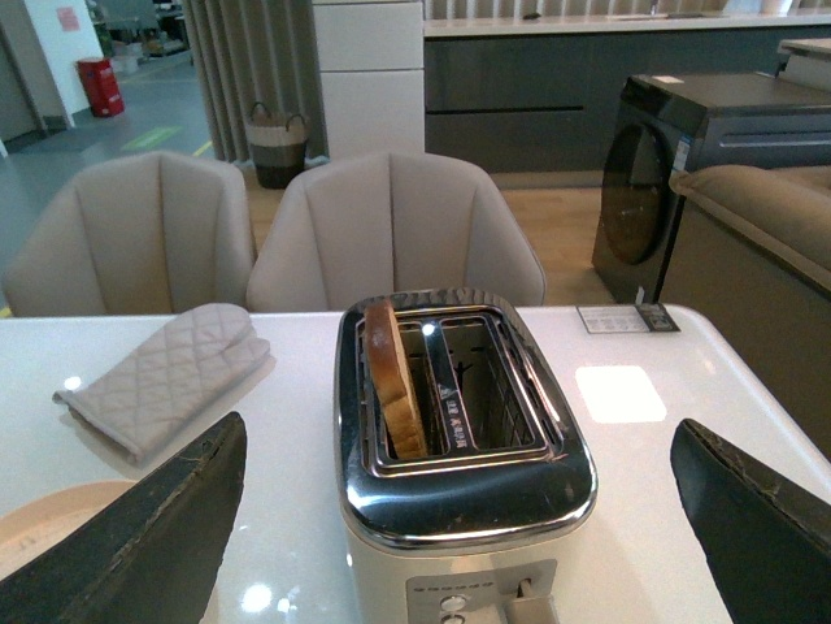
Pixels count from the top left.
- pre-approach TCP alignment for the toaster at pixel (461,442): 19 mm to the right, 153 mm down
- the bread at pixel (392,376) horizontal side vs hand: Left
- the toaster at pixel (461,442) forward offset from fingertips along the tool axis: 158 mm
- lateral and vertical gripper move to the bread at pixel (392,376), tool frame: 23 mm to the left, 121 mm down
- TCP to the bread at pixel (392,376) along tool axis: 182 mm
